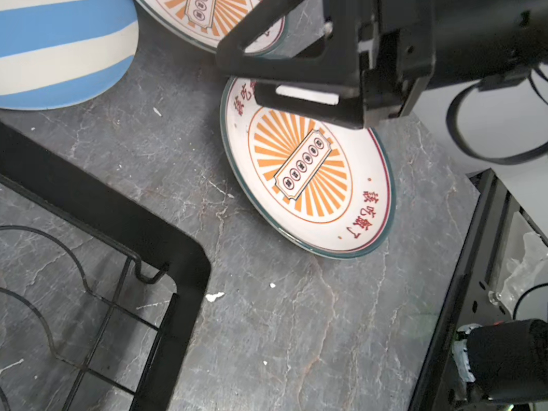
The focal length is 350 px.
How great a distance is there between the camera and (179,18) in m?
0.335

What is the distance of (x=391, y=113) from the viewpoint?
0.777ft

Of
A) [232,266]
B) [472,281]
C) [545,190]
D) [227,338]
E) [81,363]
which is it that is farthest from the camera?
[545,190]

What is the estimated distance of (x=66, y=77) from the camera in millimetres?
238

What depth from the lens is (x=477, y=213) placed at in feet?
1.691

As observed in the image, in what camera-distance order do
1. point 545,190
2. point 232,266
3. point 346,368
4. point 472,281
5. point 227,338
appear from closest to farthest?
point 227,338 < point 232,266 < point 346,368 < point 472,281 < point 545,190

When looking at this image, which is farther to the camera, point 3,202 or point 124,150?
point 124,150

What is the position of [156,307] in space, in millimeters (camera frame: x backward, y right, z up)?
(-216, -78, -64)

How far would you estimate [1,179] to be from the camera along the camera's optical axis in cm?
18.2

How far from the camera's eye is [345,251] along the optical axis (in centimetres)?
31.3

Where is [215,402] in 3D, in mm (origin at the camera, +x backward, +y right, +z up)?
(-215, -38, -122)

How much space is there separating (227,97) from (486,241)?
377 millimetres

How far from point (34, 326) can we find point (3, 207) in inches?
2.78

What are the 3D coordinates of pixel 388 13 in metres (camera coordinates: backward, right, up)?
(-0.187, 0.050, 0.082)

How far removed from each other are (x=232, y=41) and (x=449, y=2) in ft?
0.347

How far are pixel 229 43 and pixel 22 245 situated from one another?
16.5 centimetres

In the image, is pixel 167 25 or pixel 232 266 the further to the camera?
pixel 167 25

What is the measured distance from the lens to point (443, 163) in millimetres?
524

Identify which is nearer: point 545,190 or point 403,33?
point 403,33

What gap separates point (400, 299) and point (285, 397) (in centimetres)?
16.8

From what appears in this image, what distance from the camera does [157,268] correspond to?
0.739ft

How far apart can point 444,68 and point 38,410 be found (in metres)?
0.271

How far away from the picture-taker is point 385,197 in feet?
1.199
